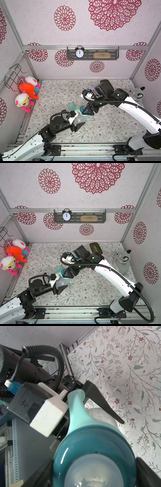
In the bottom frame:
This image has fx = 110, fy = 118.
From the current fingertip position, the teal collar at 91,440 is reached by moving 0.002 meters left, 0.033 meters up and 0.006 meters back.
